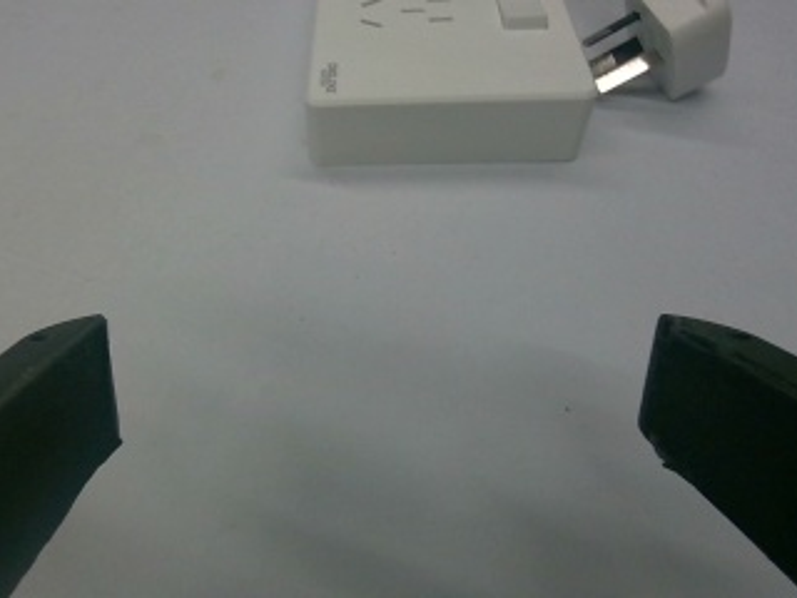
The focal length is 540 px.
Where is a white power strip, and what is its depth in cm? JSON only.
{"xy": [457, 80], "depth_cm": 16.3}
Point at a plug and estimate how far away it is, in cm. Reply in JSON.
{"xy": [676, 48], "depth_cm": 16.7}
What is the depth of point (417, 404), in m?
0.13
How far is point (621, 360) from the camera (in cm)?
13.5
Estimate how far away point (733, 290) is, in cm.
14.4
